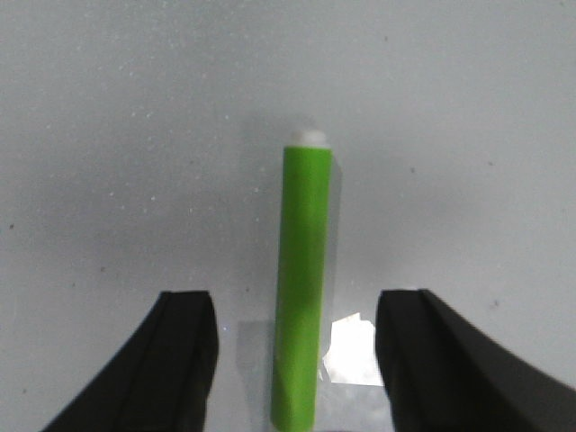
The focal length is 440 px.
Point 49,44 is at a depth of 154 millimetres.
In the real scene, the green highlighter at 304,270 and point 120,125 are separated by 81 millimetres, point to point.
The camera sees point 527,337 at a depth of 159 millimetres.
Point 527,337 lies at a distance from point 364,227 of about 70 millimetres.
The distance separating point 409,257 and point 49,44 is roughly 145 millimetres.
